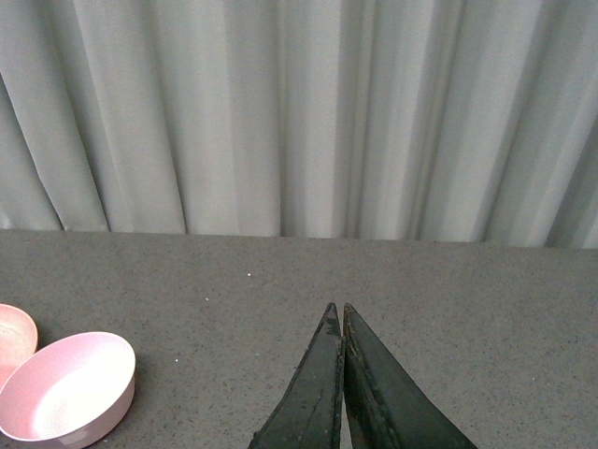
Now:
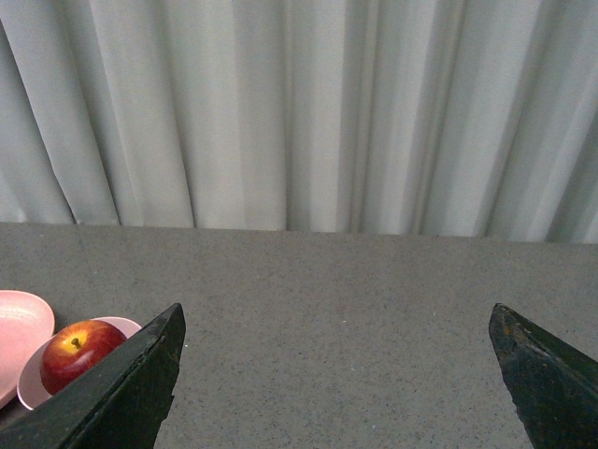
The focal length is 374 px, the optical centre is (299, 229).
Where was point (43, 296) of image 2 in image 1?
[27, 307]
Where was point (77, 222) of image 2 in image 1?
[64, 228]
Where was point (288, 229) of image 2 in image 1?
[282, 235]
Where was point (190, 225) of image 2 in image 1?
[181, 231]
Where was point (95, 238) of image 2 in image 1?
[83, 245]
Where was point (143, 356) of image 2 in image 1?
on the gripper
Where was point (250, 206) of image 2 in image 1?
[244, 211]
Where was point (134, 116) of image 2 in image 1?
[121, 119]
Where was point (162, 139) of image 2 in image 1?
[151, 143]
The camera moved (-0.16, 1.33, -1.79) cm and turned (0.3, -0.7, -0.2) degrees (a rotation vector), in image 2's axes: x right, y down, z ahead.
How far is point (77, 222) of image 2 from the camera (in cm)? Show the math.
In image 1: (64, 228)
Lens distortion: small
Without the rotation = (64, 228) rotated by (-0.3, 0.7, 0.2) degrees = (70, 229)
Parallax in x = 70 - 77 = -7 px, too small to triangulate
Depth ≈ 70.9 cm
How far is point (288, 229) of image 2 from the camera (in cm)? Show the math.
In image 1: (282, 235)
Lens distortion: small
Without the rotation = (282, 235) rotated by (-0.3, 0.7, 0.2) degrees = (287, 237)
Parallax in y = 237 - 229 = 8 px, too small to triangulate
Depth ≈ 73.5 cm
